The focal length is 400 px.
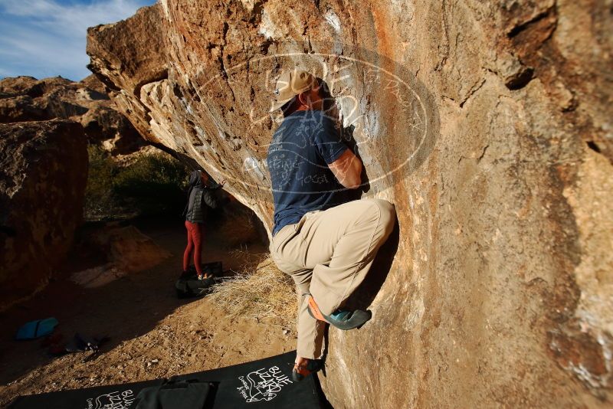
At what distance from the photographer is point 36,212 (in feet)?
16.9

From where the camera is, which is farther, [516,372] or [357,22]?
[357,22]

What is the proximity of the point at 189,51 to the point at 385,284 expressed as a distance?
7.64 ft

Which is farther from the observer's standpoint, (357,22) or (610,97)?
(357,22)

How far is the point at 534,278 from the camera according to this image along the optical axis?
47.3 inches

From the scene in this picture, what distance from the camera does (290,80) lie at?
2.27 meters

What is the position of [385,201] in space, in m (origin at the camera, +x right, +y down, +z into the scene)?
(0.39, -0.02, 1.97)

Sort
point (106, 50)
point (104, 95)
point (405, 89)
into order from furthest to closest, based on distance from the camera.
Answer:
point (104, 95), point (106, 50), point (405, 89)

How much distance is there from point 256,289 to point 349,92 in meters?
2.95

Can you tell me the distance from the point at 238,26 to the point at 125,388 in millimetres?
2901

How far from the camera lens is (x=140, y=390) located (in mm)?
3141

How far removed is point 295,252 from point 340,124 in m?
0.81

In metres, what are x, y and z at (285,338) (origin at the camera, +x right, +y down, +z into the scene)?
(-0.21, 1.31, 3.90)

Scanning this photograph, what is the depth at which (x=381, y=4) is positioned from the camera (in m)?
1.86

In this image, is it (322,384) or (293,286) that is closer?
(322,384)

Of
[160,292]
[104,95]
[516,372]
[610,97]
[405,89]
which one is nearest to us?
[610,97]

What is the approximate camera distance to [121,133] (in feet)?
33.9

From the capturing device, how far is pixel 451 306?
5.10 ft

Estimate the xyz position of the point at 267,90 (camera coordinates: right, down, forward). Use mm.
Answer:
(-273, -803, 2812)

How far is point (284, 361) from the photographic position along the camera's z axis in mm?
3305

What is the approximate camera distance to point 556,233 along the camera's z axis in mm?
1149

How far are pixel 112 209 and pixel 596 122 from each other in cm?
875

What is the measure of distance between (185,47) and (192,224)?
8.38 ft
